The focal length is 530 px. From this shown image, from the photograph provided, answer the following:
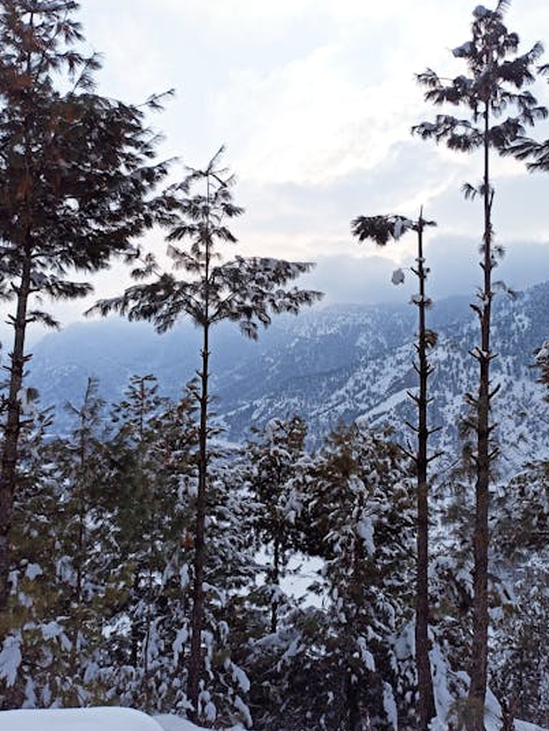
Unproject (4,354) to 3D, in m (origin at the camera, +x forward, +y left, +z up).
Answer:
(10.13, 5.10, 0.22)

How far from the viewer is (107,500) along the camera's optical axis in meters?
13.0

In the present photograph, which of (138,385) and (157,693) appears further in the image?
(138,385)

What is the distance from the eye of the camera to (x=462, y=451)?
11.2 meters

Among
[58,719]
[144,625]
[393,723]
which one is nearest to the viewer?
[58,719]

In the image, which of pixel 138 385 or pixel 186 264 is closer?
pixel 186 264

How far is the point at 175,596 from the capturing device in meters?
14.5

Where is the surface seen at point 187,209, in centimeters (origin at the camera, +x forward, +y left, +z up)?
(1230, 203, 366)

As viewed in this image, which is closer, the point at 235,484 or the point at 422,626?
the point at 422,626

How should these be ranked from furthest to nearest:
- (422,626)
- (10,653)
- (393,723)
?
(393,723)
(422,626)
(10,653)

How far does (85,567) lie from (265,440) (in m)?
7.47

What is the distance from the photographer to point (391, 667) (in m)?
14.9

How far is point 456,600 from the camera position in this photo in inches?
529

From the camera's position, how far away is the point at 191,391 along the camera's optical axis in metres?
14.4

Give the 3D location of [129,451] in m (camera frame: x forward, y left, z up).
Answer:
(13.04, 3.53, -2.08)

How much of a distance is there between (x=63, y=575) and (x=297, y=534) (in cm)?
793

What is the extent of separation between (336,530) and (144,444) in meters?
5.65

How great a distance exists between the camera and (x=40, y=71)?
827cm

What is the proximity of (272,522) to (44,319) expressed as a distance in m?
9.96

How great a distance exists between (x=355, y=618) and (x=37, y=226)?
12448 mm

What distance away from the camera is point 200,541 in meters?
12.2

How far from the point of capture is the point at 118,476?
512 inches

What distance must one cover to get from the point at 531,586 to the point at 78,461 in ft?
76.4
